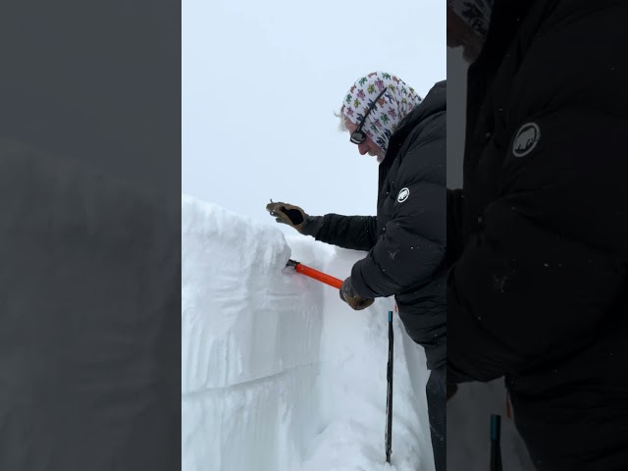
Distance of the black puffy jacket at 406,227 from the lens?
4 ft
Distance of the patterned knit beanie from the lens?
5 ft
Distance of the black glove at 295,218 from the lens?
7 ft
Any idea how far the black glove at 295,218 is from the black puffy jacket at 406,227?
3 ft
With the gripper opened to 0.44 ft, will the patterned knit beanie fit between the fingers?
Nope
